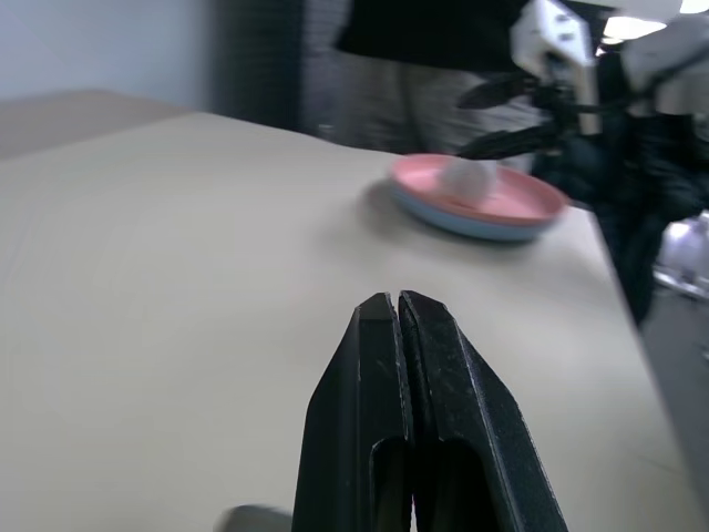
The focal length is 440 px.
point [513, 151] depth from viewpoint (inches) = 15
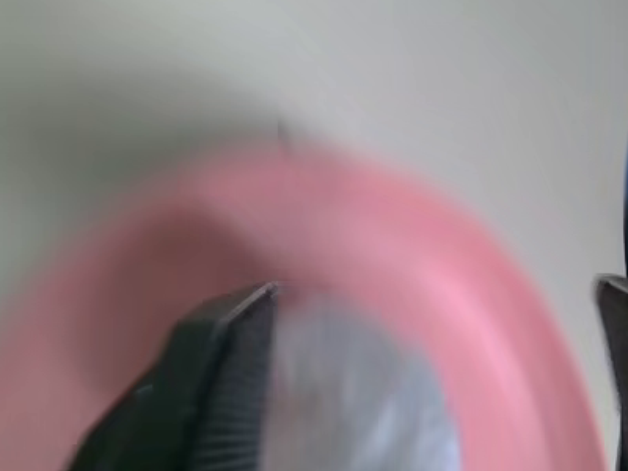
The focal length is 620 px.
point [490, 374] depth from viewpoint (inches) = 8
